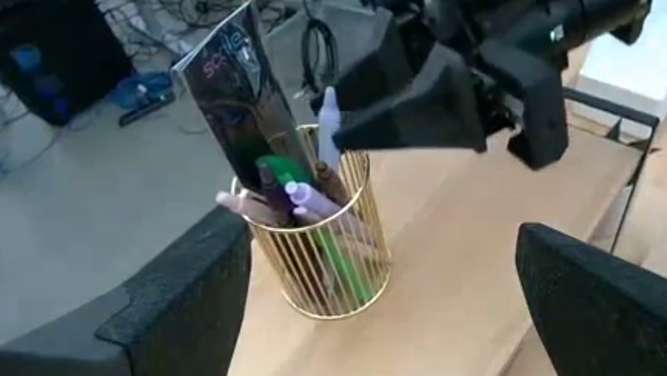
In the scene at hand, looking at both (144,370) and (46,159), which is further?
(46,159)

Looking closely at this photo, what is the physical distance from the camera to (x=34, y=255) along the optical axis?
1833 mm

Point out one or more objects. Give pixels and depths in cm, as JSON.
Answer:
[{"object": "cup", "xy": [321, 247], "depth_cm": 28.5}]

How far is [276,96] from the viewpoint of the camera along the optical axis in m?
0.248

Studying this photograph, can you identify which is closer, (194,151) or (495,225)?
(495,225)

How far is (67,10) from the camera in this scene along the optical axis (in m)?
2.096

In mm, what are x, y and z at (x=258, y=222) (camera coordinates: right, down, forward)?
(-40, 18, 267)

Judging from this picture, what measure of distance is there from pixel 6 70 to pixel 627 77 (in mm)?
2360

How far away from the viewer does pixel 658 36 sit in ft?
1.631

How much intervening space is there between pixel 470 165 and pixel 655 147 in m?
0.294

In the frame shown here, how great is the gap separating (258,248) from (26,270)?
1765 mm

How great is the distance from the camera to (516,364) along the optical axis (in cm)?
43.1

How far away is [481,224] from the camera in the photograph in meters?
0.354

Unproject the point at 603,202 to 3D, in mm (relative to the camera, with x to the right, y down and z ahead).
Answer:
(188, 10, 344)

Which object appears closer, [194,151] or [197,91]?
[197,91]

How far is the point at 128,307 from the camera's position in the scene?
0.222 feet

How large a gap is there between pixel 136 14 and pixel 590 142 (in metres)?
2.772

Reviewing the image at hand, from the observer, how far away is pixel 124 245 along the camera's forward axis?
176.2 cm
